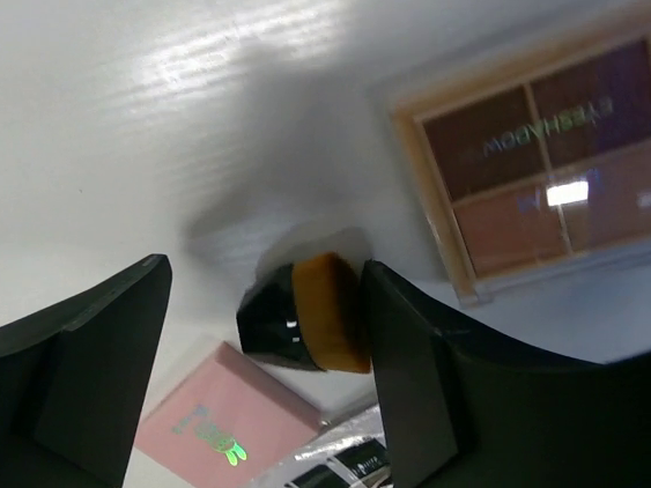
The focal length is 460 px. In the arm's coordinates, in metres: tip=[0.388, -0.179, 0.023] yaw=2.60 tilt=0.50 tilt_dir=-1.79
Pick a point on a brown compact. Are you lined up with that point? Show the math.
Brown compact: pixel (529, 152)
Going straight down, the gripper lands at: (267, 257)
Gap right in the image ≈ 0.073 m
Gap up in the image ≈ 0.044 m
Image right, in the arm's axes = (cos(yaw), sin(yaw)) = (cos(2.60), sin(2.60)) = (-0.857, 0.516)
Image up, in the arm's axes = (-sin(yaw), cos(yaw)) = (-0.516, -0.857)
Move = gap right × image right + gap up × image up = 0.073 × (-0.857, 0.516) + 0.044 × (-0.516, -0.857) = (-0.085, 0.000) m
Goal = tip + move = (0.388, -0.179) + (-0.085, 0.000) = (0.303, -0.179) m
Distance to move = √((-0.085)² + 0.000²) = 0.085 m
Lined up (within 0.02 m)? 0.085 ≥ 0.02, so no
